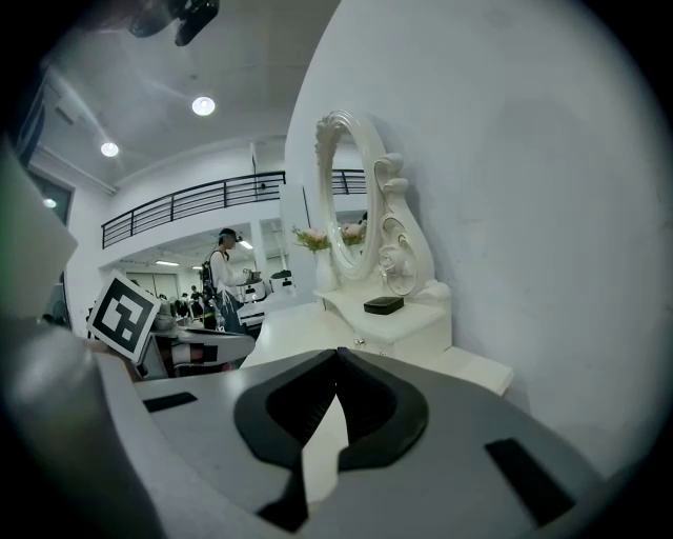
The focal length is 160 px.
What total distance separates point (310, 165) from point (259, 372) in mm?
1465

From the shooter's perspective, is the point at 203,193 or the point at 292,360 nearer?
the point at 292,360

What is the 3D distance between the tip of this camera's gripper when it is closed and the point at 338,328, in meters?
0.421

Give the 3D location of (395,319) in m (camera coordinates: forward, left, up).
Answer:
(0.264, -0.102, -0.087)

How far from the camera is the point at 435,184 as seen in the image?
26.8 cm

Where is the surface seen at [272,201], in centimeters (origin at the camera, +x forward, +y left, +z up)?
(357.5, 159.3, 167.8)

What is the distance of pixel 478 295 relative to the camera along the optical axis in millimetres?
221

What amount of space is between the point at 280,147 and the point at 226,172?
67.00 inches

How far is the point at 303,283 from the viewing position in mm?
1558

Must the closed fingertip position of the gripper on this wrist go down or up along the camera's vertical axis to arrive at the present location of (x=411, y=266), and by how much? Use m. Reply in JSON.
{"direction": "up", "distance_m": 0.059}

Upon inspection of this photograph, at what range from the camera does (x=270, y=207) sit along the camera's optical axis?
3.557m

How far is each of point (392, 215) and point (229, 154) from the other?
5454 mm

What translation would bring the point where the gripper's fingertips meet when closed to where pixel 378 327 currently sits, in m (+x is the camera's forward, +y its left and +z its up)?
(0.143, -0.073, -0.042)

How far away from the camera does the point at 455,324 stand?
267mm

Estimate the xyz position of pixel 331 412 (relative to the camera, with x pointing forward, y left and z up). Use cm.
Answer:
(17.7, 0.8, -19.7)

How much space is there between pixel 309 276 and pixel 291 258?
252 mm

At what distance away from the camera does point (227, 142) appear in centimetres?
322.9

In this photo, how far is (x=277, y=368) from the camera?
75mm

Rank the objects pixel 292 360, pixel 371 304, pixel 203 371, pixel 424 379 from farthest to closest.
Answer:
pixel 371 304, pixel 203 371, pixel 292 360, pixel 424 379

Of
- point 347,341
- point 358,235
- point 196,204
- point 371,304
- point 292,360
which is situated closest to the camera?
point 292,360

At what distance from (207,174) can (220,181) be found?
564mm

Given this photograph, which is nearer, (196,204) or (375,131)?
(375,131)

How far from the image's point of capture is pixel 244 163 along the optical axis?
3550 mm

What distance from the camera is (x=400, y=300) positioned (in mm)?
309

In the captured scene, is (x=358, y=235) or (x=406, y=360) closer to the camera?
(x=406, y=360)

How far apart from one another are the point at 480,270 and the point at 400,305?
16.2 centimetres

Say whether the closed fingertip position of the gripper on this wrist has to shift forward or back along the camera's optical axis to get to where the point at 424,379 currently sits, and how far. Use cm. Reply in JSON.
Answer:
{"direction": "back", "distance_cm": 4.6}
